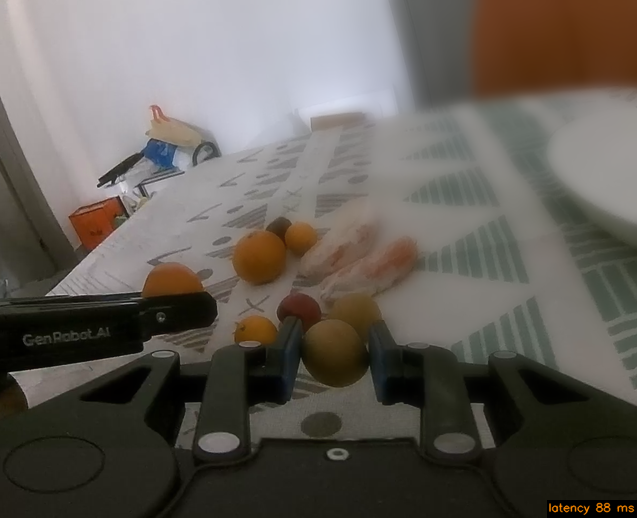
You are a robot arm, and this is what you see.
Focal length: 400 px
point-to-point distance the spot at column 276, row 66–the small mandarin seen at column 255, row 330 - 1719 mm
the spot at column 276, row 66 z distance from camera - 1669 mm
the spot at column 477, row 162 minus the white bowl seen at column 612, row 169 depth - 92 mm
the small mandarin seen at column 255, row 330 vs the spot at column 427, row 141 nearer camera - The small mandarin seen at column 255, row 330
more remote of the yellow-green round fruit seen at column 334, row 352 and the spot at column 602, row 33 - The spot at column 602, row 33
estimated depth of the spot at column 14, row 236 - 2247 mm
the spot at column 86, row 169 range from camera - 2274 mm
